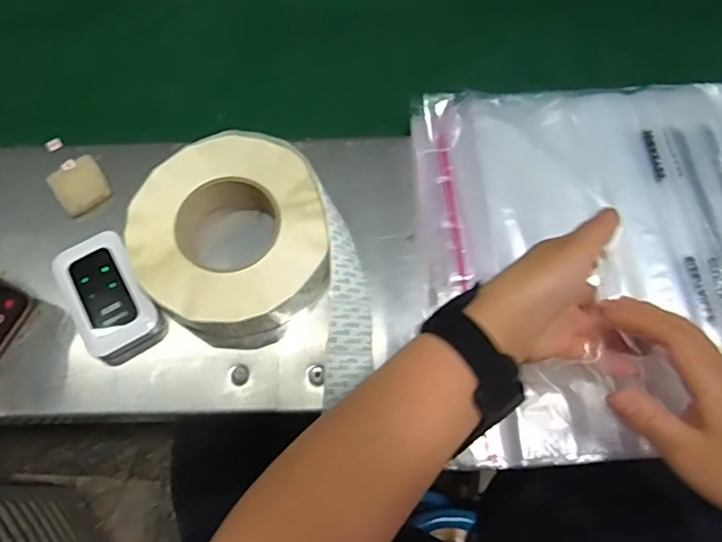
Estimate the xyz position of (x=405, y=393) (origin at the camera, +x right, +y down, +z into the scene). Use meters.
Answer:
(0.023, 0.066, 0.304)

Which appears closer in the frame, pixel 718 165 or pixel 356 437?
pixel 356 437

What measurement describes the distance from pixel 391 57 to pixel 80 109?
47.0 centimetres

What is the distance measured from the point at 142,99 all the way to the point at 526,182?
2.059 feet

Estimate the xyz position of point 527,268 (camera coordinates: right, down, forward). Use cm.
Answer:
(9.9, -0.1, 33.9)

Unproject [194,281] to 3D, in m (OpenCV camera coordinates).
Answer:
(-0.123, 0.008, 0.405)

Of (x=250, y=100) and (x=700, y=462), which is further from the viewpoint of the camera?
(x=250, y=100)

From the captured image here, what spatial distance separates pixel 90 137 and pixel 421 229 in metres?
0.615

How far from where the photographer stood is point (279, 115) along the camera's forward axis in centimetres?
84.1

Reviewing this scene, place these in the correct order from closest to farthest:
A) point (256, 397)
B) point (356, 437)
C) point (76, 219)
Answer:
point (356, 437) < point (256, 397) < point (76, 219)

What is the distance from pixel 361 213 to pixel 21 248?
291 millimetres

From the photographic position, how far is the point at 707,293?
1.443ft

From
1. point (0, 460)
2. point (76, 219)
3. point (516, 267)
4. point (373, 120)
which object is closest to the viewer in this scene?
point (516, 267)

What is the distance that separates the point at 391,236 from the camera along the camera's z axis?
476 mm

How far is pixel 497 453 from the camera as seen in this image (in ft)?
1.301

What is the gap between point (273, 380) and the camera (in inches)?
16.70

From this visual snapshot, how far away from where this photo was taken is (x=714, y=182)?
1.556ft

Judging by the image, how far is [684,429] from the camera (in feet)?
1.070

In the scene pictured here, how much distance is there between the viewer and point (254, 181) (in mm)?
438

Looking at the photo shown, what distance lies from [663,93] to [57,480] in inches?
43.76

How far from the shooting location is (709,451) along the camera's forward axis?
31.9cm

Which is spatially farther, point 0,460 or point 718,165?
point 0,460

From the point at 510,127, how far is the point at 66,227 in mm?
387
